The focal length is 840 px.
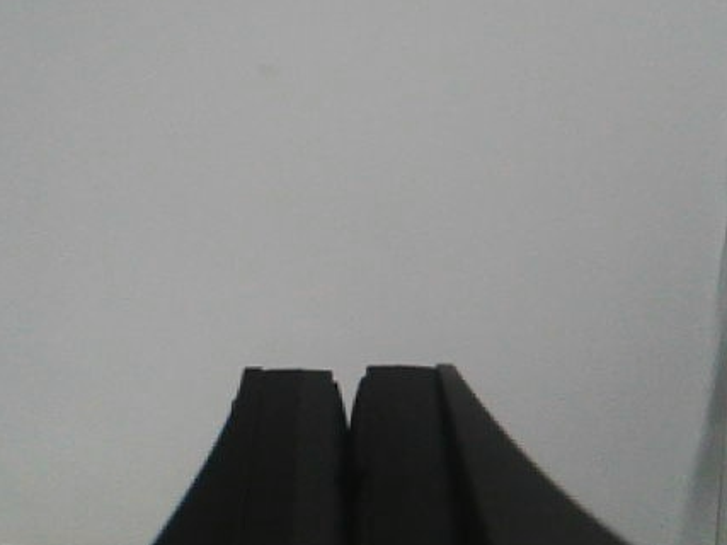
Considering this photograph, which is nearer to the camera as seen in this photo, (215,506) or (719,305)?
(215,506)

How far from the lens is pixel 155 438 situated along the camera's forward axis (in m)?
0.760

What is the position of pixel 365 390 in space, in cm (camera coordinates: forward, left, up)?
(10.7, 0.0, -1.5)

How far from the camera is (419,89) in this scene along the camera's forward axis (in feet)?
2.314

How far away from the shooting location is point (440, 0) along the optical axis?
0.696 m

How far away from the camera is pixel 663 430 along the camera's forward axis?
0.737 metres

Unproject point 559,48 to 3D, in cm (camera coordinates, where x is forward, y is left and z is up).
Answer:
(69.6, -16.4, 18.7)

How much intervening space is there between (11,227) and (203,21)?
0.813 feet

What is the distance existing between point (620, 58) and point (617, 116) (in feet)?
0.157

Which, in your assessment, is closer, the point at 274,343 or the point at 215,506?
the point at 215,506

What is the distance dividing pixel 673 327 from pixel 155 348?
1.456ft

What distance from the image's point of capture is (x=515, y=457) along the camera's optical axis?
92 millimetres

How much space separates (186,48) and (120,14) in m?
0.064

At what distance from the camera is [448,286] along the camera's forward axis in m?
0.727

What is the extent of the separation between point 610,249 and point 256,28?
13.93 inches

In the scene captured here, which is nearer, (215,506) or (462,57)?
(215,506)

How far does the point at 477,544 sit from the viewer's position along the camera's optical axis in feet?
0.259

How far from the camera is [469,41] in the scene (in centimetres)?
69.9

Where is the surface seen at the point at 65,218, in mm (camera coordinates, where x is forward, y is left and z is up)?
(734, 261, 47)

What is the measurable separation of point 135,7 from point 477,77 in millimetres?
299

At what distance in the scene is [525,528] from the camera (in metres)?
0.078
